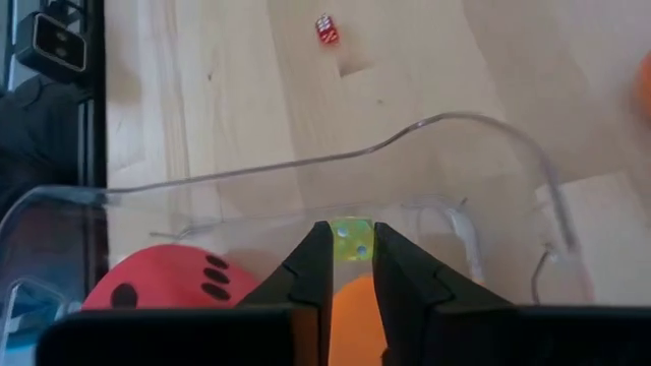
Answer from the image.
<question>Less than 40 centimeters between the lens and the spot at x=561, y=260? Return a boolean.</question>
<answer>true</answer>
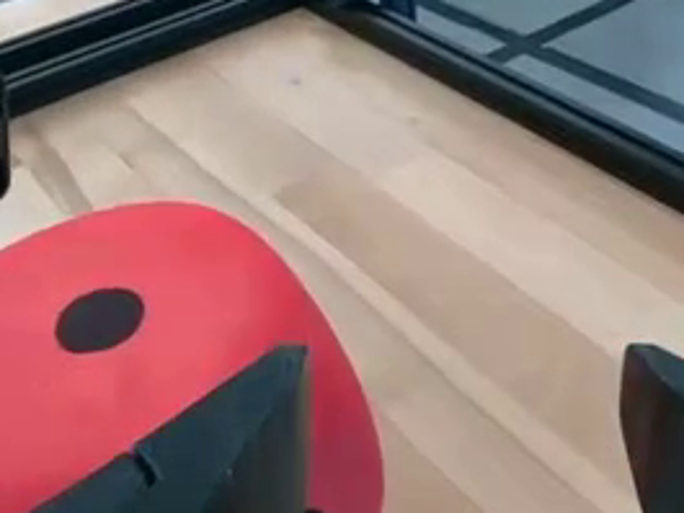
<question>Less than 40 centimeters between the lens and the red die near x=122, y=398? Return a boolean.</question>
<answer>true</answer>
